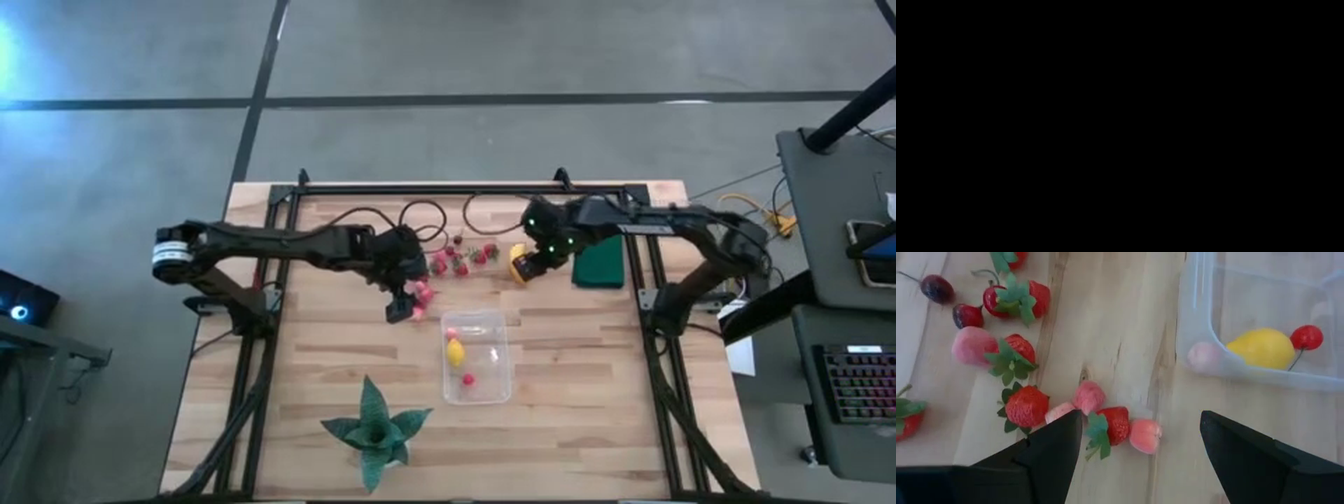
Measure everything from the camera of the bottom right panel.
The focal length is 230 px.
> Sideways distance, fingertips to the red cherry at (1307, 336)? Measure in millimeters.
Maybe 169 mm right.
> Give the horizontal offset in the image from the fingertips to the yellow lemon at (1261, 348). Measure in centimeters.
Estimate: 10.7 cm right.
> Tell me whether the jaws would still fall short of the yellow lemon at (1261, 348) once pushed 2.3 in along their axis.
yes
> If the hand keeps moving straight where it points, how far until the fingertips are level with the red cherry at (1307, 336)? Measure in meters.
I'd say 0.123 m.
